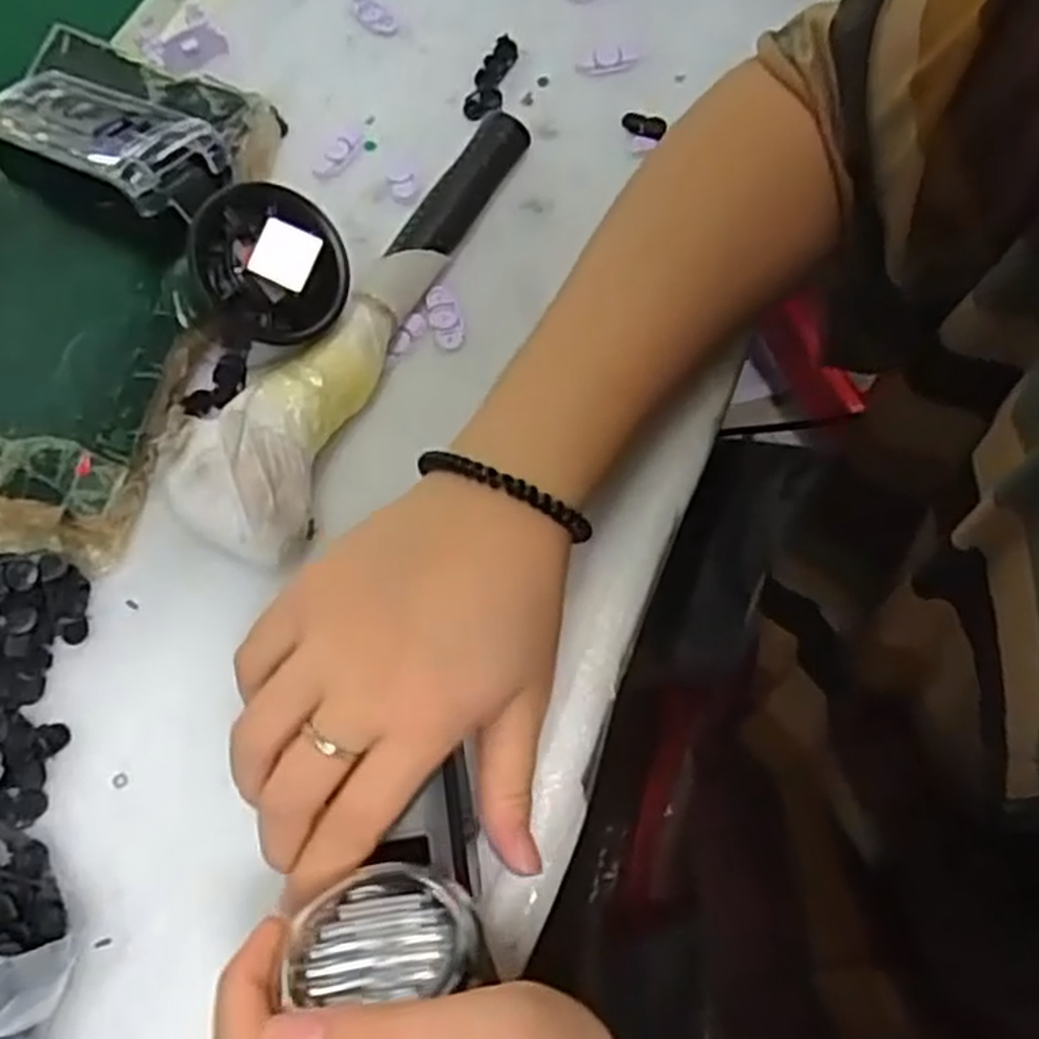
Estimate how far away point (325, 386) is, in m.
0.344
